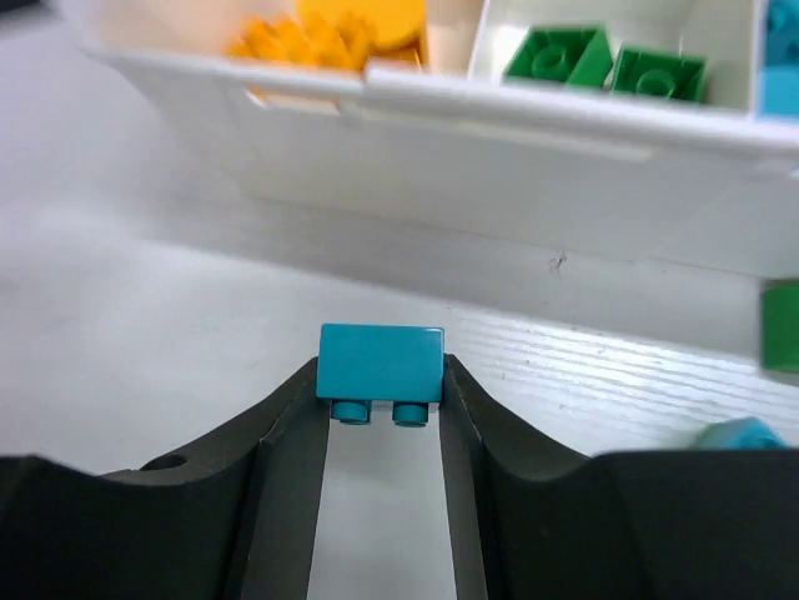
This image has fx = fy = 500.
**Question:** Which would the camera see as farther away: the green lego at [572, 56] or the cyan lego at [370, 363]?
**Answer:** the green lego

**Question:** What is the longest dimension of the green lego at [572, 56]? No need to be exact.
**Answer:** around 4 cm

